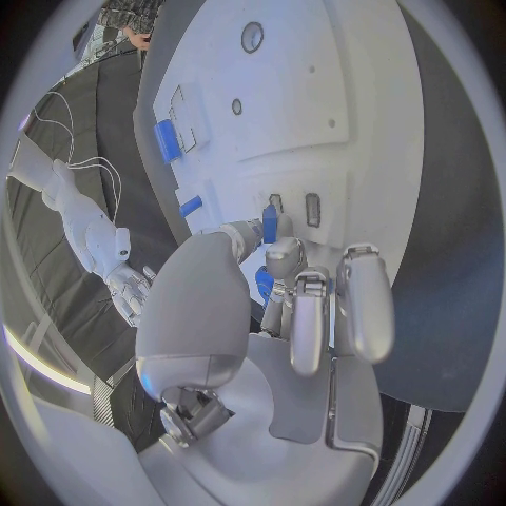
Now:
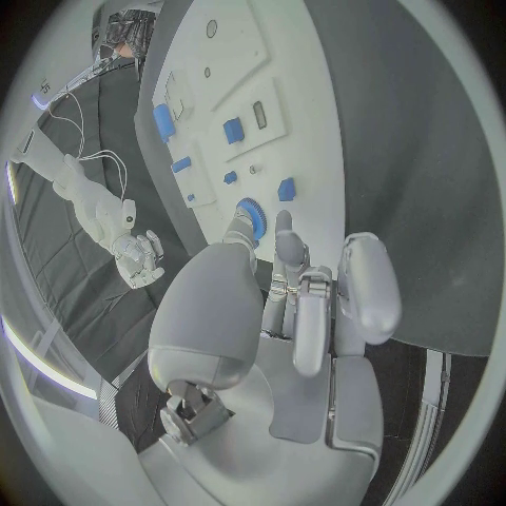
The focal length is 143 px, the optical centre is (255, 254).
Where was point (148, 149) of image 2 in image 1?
[147, 157]
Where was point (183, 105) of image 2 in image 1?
[196, 139]
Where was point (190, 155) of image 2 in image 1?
[201, 194]
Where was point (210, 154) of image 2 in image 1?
[229, 205]
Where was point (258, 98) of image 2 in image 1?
[318, 187]
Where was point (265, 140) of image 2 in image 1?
[313, 238]
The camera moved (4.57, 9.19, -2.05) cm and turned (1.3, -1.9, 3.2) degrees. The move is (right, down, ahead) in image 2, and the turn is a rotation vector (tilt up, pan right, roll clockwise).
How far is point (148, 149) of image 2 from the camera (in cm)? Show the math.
Same point in image 1: (147, 157)
Lens distortion: too large to triangulate
Estimated depth ≈ 42.3 cm
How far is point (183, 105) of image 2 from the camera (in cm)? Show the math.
Same point in image 1: (196, 139)
Lens distortion: too large to triangulate
Estimated depth ≈ 17.2 cm
